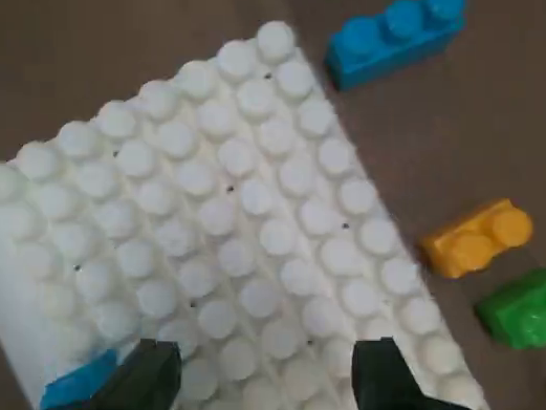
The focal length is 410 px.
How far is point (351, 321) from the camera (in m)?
0.29
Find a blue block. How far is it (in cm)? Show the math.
Position in the image: (415, 28)
Edges: (327, 63), (465, 6)
Apparent span = sqrt((465 - 327)^2 + (63 - 6)^2) = 149 px
True span: about 10.1 cm
Depth = focal length * true span / apparent span = 410 * 10.1 / 149 = 27.8 cm
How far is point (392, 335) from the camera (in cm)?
28.4
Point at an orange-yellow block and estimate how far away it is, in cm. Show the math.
Position in the image: (464, 246)
Edges: (433, 264), (526, 214)
Apparent span = sqrt((526 - 433)^2 + (264 - 214)^2) = 106 px
True span: about 7.1 cm
Depth = focal length * true span / apparent span = 410 * 7.1 / 106 = 27.5 cm
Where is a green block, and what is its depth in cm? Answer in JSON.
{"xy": [527, 314], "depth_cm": 27.3}
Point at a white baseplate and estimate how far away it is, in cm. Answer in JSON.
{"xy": [209, 217], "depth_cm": 28.2}
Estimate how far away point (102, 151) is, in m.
0.29
